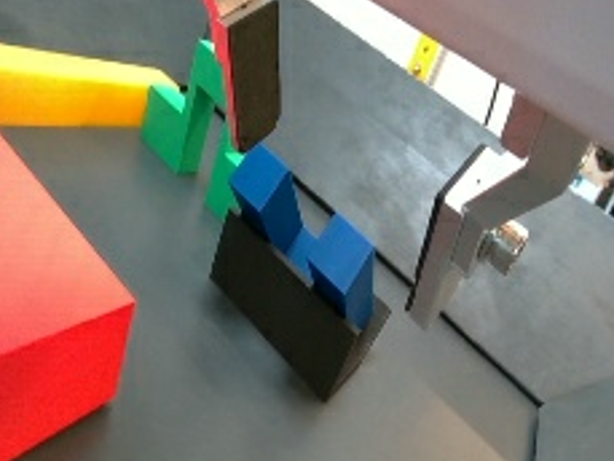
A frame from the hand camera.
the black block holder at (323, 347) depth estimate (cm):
29
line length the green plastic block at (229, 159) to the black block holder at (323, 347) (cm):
17
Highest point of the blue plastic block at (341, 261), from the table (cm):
9
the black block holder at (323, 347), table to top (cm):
5
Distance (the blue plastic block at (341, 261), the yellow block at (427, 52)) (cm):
46
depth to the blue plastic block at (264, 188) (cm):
27
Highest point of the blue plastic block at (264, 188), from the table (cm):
9
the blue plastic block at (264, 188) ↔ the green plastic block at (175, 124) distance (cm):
18
